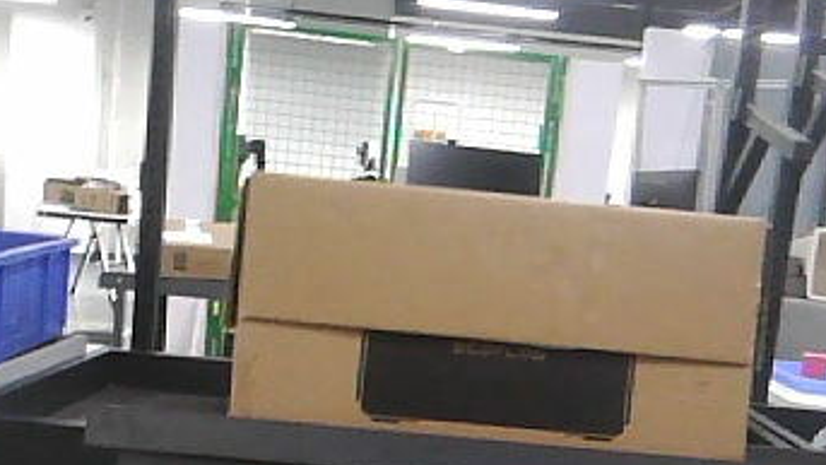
1. I'm curious how long the cardboard box @ (405, 307) is. Roughly is fine.
459 mm
2. What's the range from the camera to the cardboard box @ (405, 307)? Roughly is fine.
1044 mm
3. In this image, is the cardboard box @ (405, 307) narrower than 100 mm?
No
